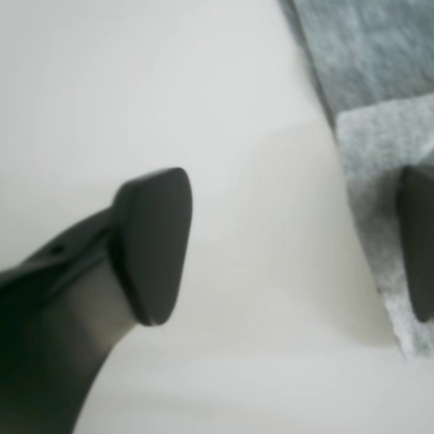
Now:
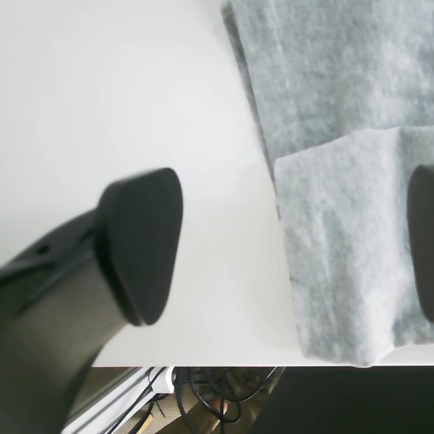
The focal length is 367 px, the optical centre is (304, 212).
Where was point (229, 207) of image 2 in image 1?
[221, 344]
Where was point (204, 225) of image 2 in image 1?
[198, 359]
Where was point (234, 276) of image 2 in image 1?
[236, 412]
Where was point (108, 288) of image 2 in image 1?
on the gripper
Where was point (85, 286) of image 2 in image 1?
on the gripper
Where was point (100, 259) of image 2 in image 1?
on the gripper
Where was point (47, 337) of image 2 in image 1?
on the gripper
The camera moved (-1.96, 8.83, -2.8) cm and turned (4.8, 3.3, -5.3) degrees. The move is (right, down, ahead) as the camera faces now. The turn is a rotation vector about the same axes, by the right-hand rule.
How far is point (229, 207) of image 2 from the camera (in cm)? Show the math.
Same point in image 1: (221, 344)
Lens distortion: small
With the camera's turn undone = (221, 344) rotated by (-4.8, -3.3, 5.3) degrees = (181, 373)
Shift in y = 373 - 207 = 166 px
Pixels from centre = 373 - 212 = 161 px
Depth = (focal length * move down - pixels from centre * move ahead) / shift = (367 * 8.83 - 161 * (-2.8)) / 166 = (3240.61 - (-450.8)) / 166 = 3691.41 / 166 = 22.2 cm
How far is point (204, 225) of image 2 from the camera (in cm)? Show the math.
Same point in image 1: (198, 359)
Lens distortion: small
With the camera's turn undone = (198, 359) rotated by (-4.8, -3.3, 5.3) degrees = (155, 387)
Shift in y = 387 - 225 = 162 px
Pixels from centre = 387 - 212 = 175 px
Depth = (focal length * move down - pixels from centre * move ahead) / shift = (367 * 8.83 - 175 * (-2.8)) / 162 = (3240.61 - (-490)) / 162 = 3730.61 / 162 = 23.0 cm
